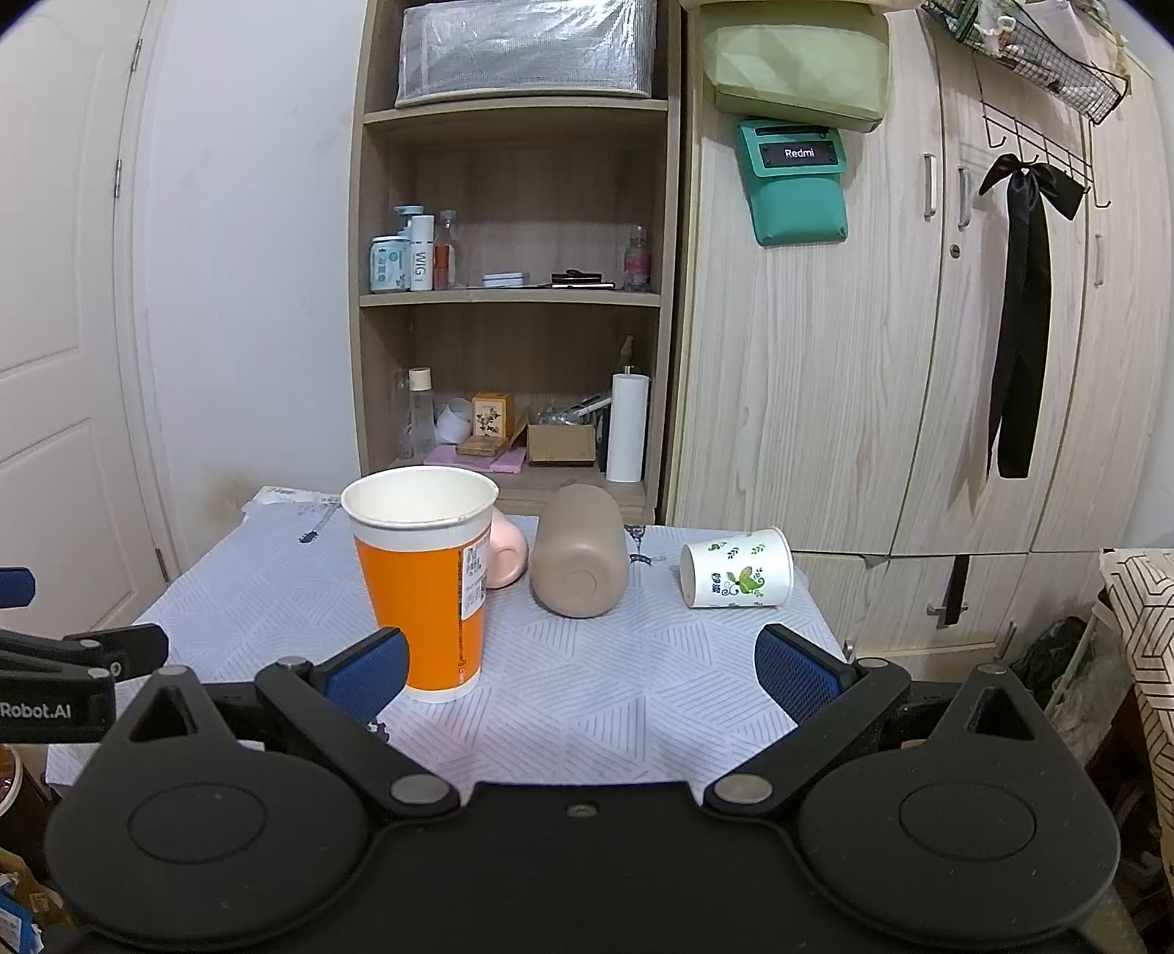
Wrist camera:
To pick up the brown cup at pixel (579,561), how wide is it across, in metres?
0.070 m.
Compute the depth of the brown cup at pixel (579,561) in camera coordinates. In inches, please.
15.4 in.
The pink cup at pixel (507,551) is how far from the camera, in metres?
0.431 m.
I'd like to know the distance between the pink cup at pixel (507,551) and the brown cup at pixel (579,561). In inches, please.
2.7 in.
